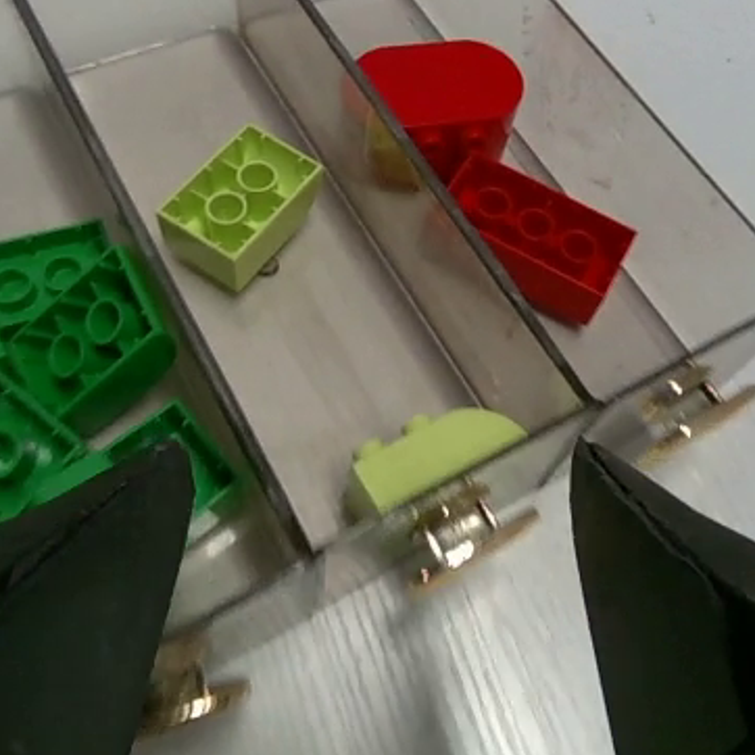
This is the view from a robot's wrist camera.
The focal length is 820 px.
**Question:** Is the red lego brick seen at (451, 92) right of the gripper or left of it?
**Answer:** Right

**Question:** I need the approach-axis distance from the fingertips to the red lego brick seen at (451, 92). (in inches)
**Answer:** 6.8in

